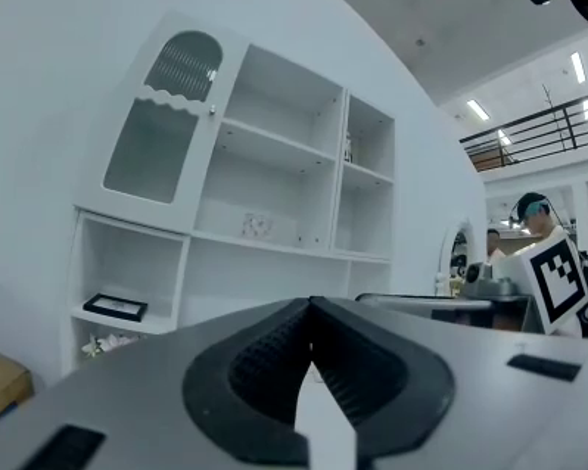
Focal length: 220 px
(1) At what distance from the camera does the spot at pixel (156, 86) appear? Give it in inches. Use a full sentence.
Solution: The spot at pixel (156, 86) lies at roughly 17.8 in from the camera.
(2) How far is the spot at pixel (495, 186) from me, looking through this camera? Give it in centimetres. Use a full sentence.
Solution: The distance from the camera to the spot at pixel (495, 186) is 323.1 cm.
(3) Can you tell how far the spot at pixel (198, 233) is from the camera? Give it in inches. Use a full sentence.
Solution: From where the picture was taken, the spot at pixel (198, 233) is about 21.1 in away.
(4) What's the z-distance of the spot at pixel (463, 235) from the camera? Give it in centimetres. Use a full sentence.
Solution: The estimated depth of the spot at pixel (463, 235) from the camera is 149.8 cm.
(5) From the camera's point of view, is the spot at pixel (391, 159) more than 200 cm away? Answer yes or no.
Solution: no
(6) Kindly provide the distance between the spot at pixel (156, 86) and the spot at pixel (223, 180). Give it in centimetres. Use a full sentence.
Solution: The direct distance between the spot at pixel (156, 86) and the spot at pixel (223, 180) works out to 38.9 cm.
